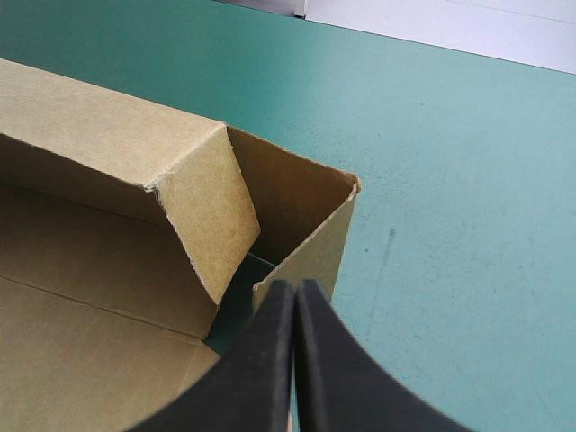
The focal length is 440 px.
1. What is the distance between the camera and the point at column 321, row 44?
approx. 0.681m
2. What's the camera depth reading for the point at column 369, row 408?
approx. 0.065m
3. Distance of the point at column 506, row 22 from the lens?
approx. 0.719m
4. Which one's nearer, the point at column 535, row 66 or the point at column 560, row 369?
the point at column 560, row 369
5. Checking: how far is the point at column 555, row 400 from my camera right now?
approx. 0.388m
6. What distance separates the point at column 456, row 328 from the camera?
approx. 0.422m
